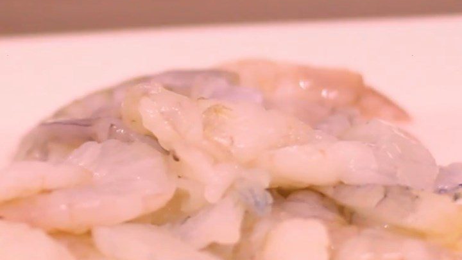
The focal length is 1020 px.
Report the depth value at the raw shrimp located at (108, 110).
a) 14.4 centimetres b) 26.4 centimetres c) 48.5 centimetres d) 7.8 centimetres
b
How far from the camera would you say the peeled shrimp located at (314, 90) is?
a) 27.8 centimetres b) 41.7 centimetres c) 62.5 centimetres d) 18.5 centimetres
a
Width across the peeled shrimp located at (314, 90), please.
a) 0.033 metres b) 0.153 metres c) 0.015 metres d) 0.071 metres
c
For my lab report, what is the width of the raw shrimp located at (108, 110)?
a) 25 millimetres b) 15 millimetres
b
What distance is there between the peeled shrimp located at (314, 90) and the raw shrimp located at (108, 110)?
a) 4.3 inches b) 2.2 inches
b
